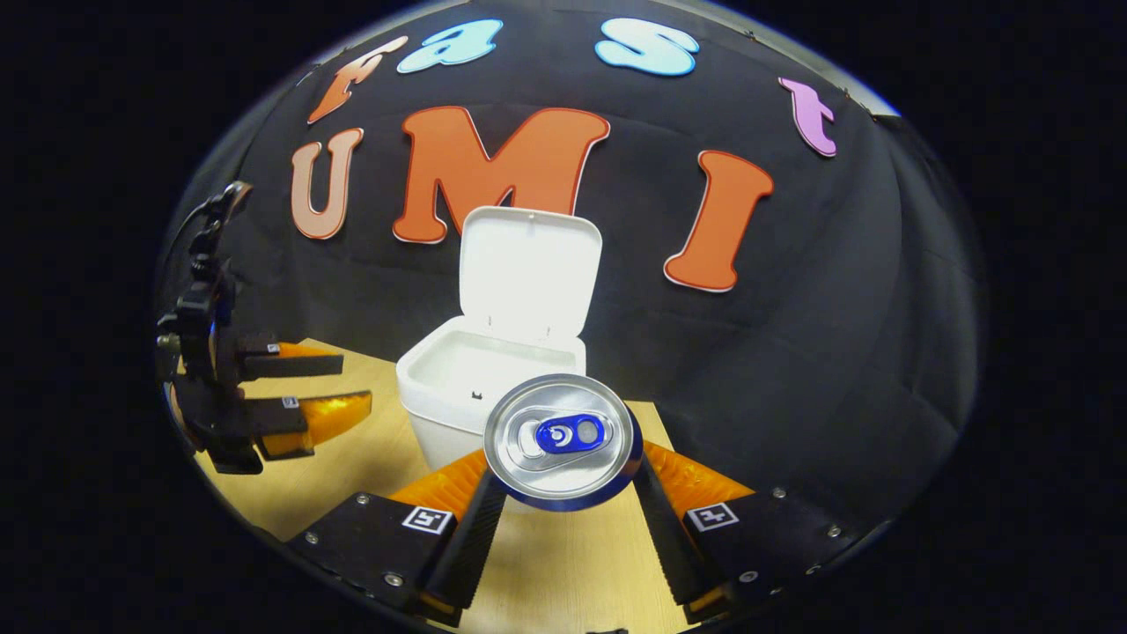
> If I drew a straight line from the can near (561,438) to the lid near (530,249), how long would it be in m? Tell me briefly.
Straight line: 0.316m.
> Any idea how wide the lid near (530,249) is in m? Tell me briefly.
I'd estimate 0.197m.
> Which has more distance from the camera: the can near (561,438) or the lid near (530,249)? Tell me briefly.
That would be the lid.
